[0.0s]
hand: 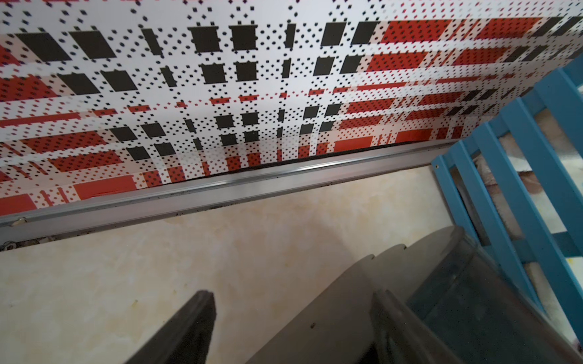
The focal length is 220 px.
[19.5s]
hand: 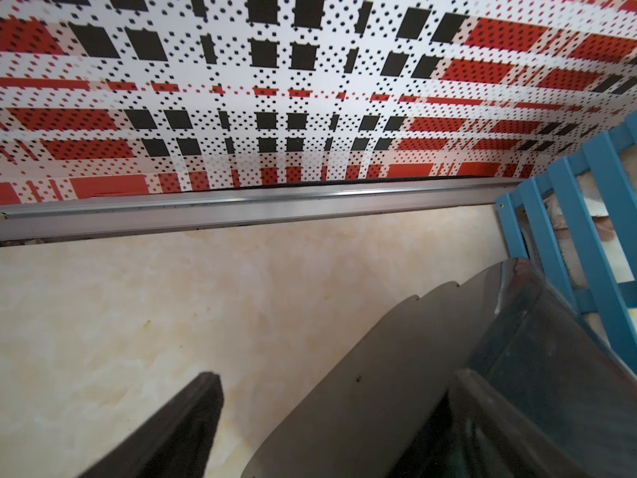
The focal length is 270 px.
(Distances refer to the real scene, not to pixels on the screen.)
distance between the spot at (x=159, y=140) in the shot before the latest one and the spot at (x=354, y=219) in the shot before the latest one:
267 mm
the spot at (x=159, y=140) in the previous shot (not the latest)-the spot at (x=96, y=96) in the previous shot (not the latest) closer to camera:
the spot at (x=96, y=96) in the previous shot (not the latest)
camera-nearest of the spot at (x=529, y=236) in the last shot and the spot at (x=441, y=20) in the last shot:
the spot at (x=441, y=20) in the last shot
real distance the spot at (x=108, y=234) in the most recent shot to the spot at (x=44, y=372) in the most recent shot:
120 mm
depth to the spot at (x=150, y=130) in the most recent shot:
261 mm
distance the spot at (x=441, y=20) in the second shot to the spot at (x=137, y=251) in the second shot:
327 mm
